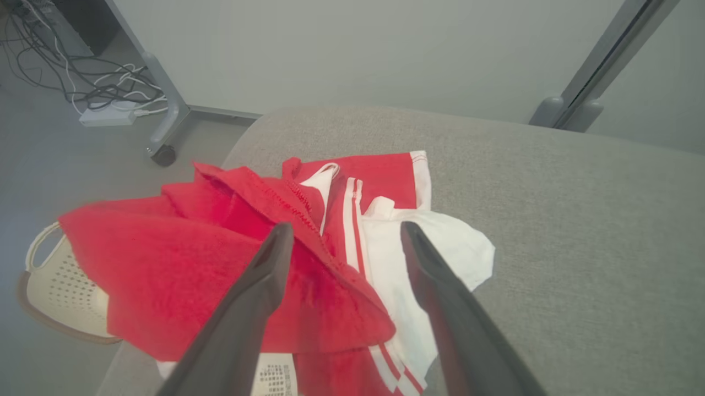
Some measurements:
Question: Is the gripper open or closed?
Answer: It is open.

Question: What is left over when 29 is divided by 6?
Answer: The remainder is 5.

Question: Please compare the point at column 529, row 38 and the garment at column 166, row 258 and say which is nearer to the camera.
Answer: the garment at column 166, row 258

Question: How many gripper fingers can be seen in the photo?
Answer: Two gripper fingers can be seen.

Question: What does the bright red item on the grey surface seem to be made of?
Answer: It seems to be made of soft fabric.

